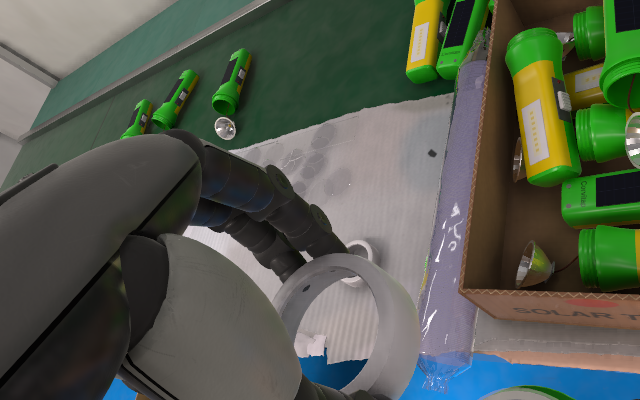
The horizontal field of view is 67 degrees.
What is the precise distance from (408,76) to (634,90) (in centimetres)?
27.4

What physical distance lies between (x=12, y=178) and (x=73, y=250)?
2029 mm

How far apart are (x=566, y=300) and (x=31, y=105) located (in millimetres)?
2525

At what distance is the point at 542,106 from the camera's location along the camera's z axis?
16.45 inches

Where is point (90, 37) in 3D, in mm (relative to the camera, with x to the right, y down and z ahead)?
(-817, -579, 1728)

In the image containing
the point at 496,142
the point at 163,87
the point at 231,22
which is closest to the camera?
the point at 496,142

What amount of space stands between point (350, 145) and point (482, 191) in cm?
25.9

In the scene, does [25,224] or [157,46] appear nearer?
[25,224]

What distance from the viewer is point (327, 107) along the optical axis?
2.410ft

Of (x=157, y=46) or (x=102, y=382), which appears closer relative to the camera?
(x=102, y=382)

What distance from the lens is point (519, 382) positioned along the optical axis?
1.099 meters

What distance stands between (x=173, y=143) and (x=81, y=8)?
1.784 m

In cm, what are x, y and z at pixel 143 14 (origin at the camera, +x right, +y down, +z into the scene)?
(-57.0, -59.9, 156.7)

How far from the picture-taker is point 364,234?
0.563 metres

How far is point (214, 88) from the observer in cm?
101.9

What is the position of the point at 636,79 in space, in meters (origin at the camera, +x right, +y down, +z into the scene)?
(0.255, -0.097, 0.392)

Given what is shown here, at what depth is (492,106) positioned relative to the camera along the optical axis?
1.487ft

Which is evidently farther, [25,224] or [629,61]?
[629,61]

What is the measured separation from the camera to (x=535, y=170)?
1.355 feet

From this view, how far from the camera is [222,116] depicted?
94.0 cm

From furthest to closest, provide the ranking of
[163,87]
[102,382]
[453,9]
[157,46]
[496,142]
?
[157,46]
[163,87]
[453,9]
[496,142]
[102,382]

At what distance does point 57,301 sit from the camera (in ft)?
0.194

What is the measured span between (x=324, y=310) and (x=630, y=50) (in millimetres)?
378
